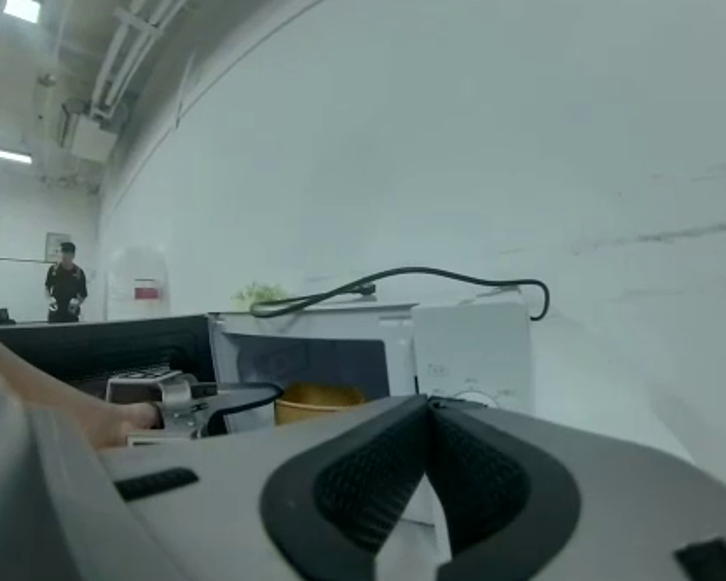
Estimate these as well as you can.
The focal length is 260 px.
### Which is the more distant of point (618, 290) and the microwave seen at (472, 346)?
point (618, 290)

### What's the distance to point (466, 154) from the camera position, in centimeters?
around 46.2 centimeters

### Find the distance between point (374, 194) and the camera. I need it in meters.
around 0.592 meters

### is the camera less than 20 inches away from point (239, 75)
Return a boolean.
false

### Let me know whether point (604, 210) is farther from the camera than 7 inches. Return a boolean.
true

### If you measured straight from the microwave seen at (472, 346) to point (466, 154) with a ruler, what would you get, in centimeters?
around 45.4 centimeters

